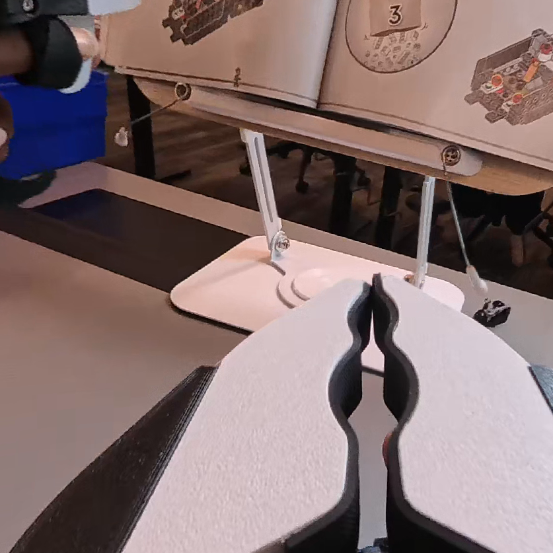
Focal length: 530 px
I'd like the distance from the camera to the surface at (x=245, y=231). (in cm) 58.5 cm
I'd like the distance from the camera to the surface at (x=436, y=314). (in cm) 10.7 cm
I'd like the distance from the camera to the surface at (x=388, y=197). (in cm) 208.2 cm
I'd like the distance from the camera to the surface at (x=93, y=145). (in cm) 74.8 cm
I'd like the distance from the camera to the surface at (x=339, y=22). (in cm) 33.3 cm
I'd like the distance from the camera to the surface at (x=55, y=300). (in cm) 44.9 cm
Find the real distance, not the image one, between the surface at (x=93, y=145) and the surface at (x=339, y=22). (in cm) 49.2 cm
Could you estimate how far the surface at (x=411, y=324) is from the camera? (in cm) 10.4 cm
